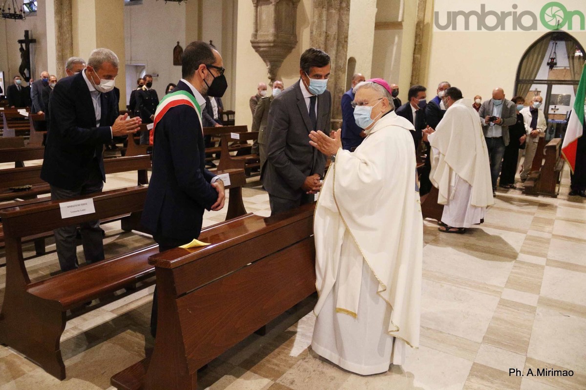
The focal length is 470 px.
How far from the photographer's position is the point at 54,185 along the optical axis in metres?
3.43

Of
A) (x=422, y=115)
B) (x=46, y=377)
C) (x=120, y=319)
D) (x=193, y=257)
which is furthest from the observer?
(x=422, y=115)

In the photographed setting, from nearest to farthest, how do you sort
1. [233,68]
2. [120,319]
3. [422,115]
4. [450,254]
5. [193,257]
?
[193,257] < [120,319] < [450,254] < [422,115] < [233,68]

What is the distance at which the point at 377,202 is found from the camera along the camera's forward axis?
245 cm

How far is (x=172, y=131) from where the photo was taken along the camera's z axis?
2.32 metres

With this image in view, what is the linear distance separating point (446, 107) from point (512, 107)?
2249 millimetres

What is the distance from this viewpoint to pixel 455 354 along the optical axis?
2.97 m

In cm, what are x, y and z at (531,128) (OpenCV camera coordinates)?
(480, -134, 951)

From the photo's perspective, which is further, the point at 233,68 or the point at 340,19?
the point at 233,68

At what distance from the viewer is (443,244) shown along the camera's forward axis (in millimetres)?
5191

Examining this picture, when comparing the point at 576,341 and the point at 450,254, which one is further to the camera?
the point at 450,254

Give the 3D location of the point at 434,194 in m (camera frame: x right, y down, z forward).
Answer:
(1.81, -0.01, 6.01)

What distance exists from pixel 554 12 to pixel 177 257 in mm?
12875

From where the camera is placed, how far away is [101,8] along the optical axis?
11.1m

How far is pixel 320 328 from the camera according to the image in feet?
8.90

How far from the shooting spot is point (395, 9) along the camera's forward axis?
11.9m

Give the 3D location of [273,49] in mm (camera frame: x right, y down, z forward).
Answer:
(-368, -2779, 8984)

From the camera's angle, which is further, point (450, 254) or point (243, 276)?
point (450, 254)

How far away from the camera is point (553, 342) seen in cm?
319

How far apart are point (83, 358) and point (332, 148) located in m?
1.88

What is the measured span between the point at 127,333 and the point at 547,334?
2.87m

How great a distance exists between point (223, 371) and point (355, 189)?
1.27m

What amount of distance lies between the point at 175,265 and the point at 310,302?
68.9 inches
